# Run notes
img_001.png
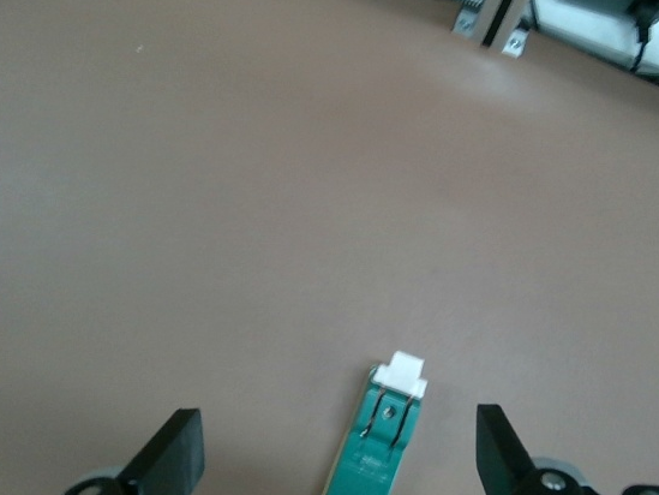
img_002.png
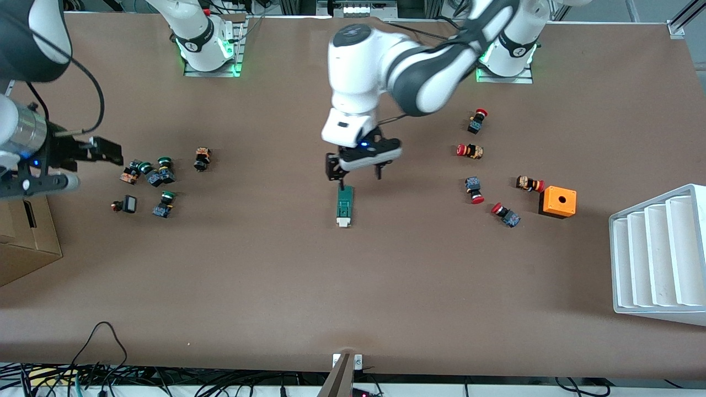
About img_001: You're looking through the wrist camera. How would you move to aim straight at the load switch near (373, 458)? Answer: right: 0.012 metres; down: 0.112 metres
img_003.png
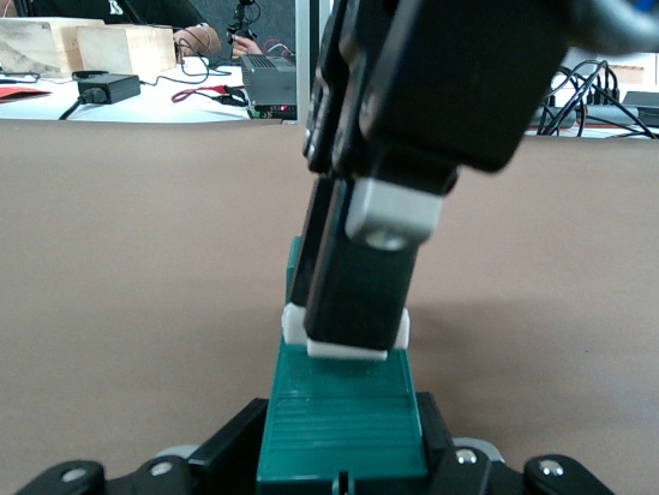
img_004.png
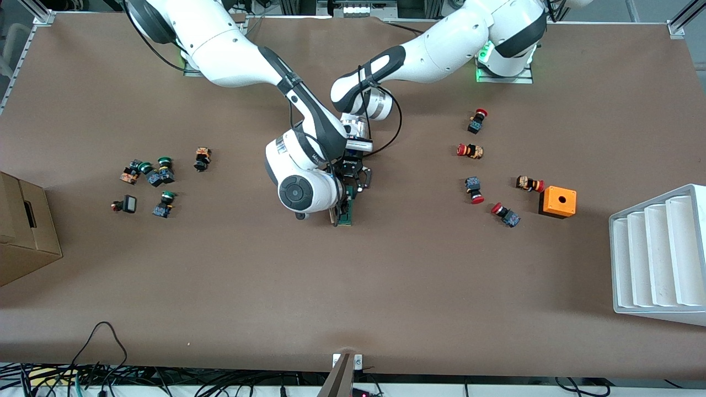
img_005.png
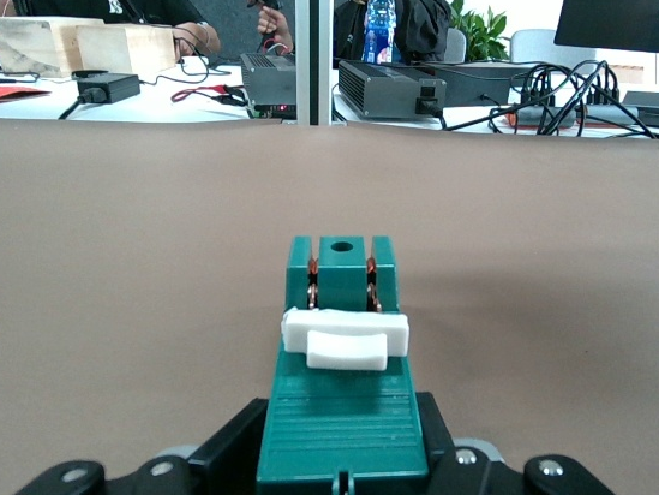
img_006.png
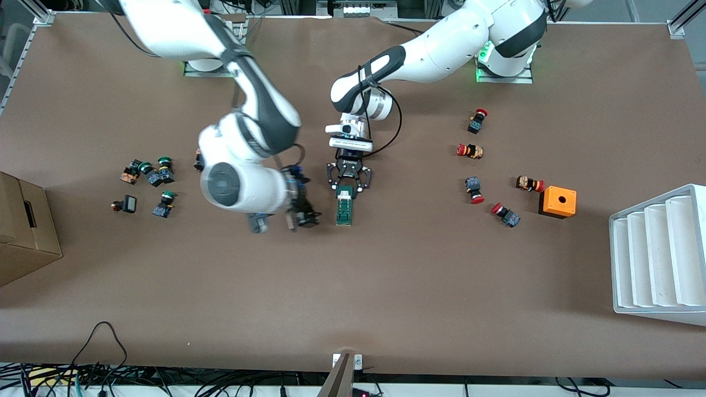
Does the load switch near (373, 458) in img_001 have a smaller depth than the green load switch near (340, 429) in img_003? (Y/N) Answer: N
